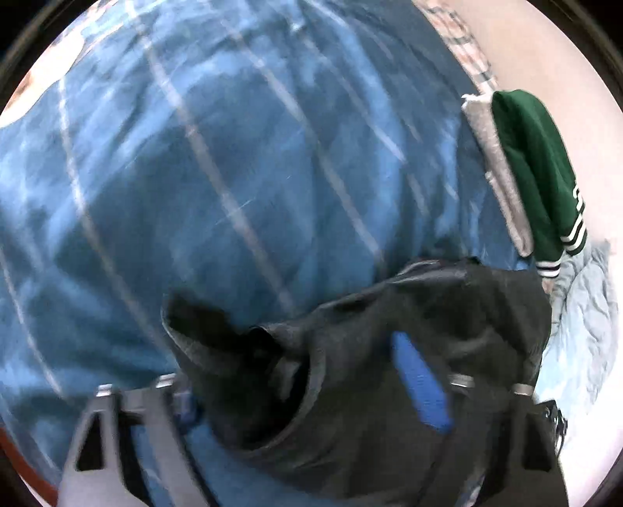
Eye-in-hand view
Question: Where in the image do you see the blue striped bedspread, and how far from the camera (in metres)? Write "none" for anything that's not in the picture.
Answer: x=234, y=176, 0.127 m

